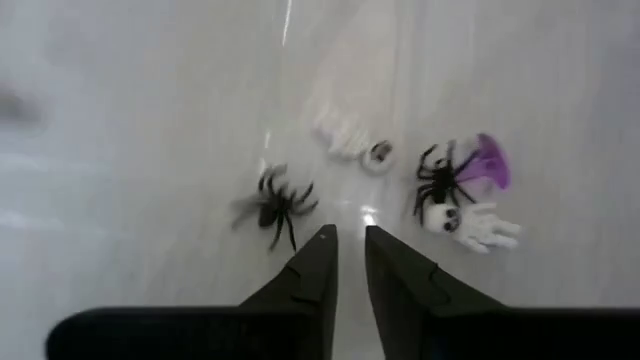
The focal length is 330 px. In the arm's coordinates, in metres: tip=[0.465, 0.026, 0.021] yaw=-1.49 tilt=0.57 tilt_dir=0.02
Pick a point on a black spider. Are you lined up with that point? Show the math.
Black spider: at (270, 201)
Spot straight below the gripper: (346, 242)
Error right in the picture: about -0.030 m
Error up in the picture: about 0.016 m
Picture right, in the arm's axes = (cos(yaw), sin(yaw)) = (cos(-1.49), sin(-1.49)) = (0.081, -0.997)
Picture up, in the arm's axes = (-sin(yaw), cos(yaw)) = (0.997, 0.081)
Move = error right * picture right + error up * picture up = -0.030 * (0.081, -0.997) + 0.016 * (0.997, 0.081) = (0.014, 0.031) m
New position = tip + move = (0.465, 0.026) + (0.014, 0.031) = (0.479, 0.057) m
Length of the move = sqrt(0.014^2 + 0.031^2) = 0.034 m
Lined up (within 0.02 m)? 0.034 >= 0.02, so no
